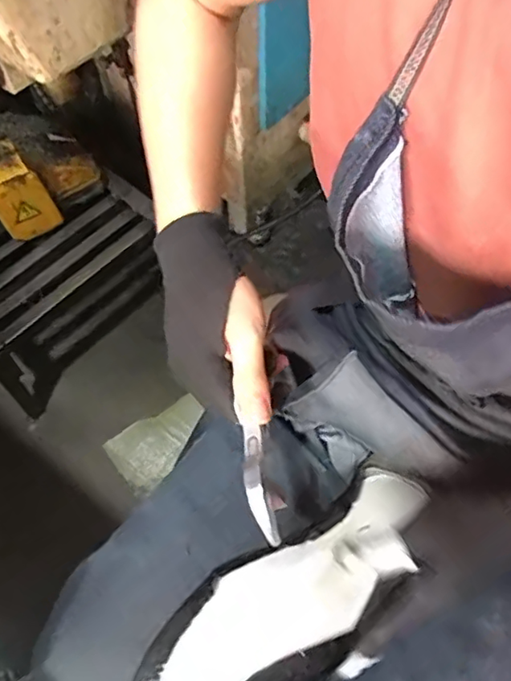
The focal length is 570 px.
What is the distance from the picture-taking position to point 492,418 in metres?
0.436

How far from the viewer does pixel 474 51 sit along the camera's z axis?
9.50 inches

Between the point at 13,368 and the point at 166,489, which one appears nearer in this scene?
the point at 166,489

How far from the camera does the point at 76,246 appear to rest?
1.143 m

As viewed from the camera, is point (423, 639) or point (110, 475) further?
point (110, 475)

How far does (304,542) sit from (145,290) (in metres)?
1.020

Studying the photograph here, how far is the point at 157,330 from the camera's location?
1315 mm

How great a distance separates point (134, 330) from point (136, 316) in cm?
3.5

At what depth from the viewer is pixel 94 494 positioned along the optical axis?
1.241 meters

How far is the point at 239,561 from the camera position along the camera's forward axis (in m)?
0.380

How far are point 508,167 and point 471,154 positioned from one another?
0.059 feet

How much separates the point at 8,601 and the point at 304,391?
94.2 centimetres

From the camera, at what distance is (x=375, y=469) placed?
472 millimetres

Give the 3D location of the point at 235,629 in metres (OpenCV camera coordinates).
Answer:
(-0.012, 0.176, 0.344)

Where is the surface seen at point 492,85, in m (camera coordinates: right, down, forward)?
(0.100, -0.107, 0.244)

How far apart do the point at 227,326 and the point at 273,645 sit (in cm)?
19.5

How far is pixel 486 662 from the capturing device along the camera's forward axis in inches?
15.08

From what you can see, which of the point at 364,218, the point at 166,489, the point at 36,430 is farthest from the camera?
the point at 36,430

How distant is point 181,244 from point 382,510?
0.249m

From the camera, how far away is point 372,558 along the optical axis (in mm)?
381

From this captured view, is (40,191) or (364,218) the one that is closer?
(364,218)

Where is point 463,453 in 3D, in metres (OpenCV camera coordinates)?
(0.160, 0.086, 0.438)

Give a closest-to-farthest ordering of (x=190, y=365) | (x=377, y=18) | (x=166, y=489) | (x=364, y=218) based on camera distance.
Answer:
(x=377, y=18) < (x=364, y=218) < (x=190, y=365) < (x=166, y=489)
